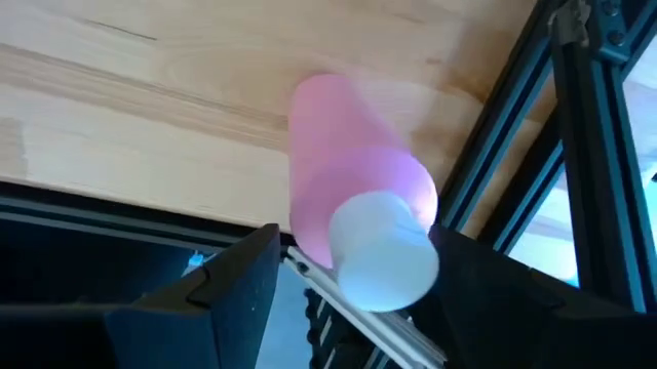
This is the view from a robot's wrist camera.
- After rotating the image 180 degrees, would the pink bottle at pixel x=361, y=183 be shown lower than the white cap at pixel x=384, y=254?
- Yes.
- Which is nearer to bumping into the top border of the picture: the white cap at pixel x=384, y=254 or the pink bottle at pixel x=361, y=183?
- The pink bottle.
